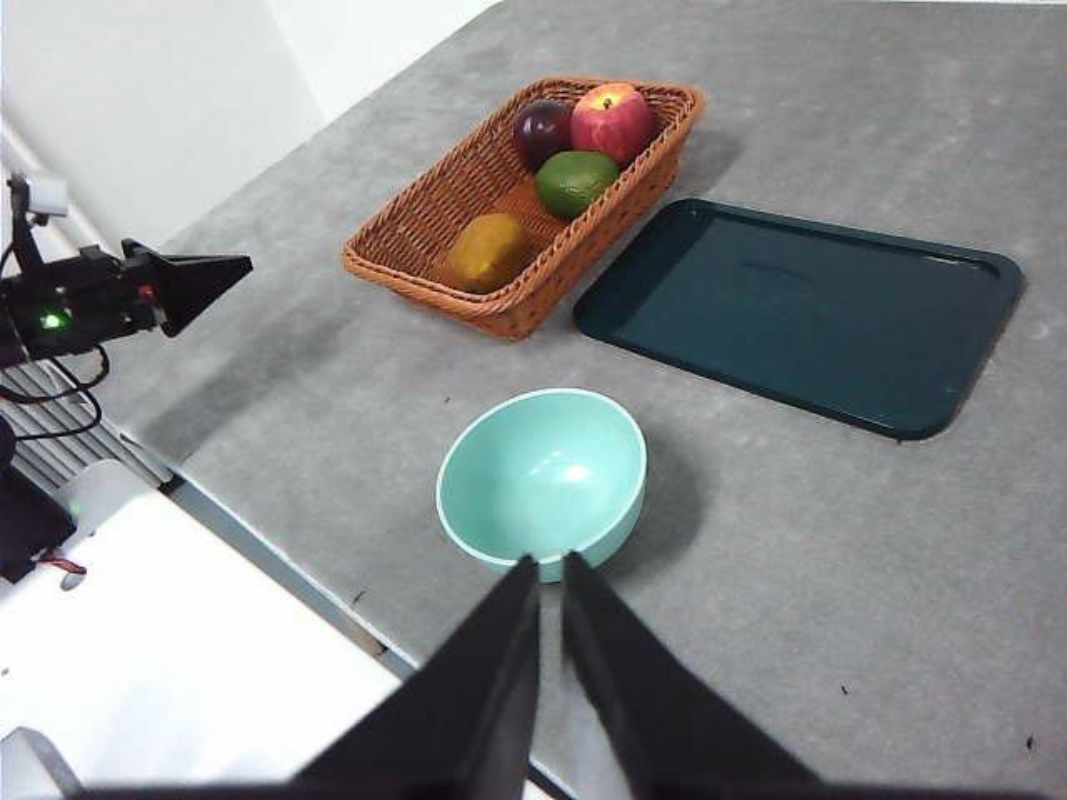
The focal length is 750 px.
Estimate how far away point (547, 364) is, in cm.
54.9
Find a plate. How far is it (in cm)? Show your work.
Pixel: (802, 309)
Endpoints: (630, 243), (988, 361)
Size in pixels = √((988 - 630)² + (361 - 243)²) = 377 px
Real size ≈ 27.1 cm
Depth = focal length · real size / size in pixels = 750 · 27.1 / 377 = 53.9 cm
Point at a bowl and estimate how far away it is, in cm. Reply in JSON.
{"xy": [542, 475], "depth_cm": 46.2}
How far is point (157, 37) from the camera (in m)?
1.368
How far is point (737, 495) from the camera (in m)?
0.434
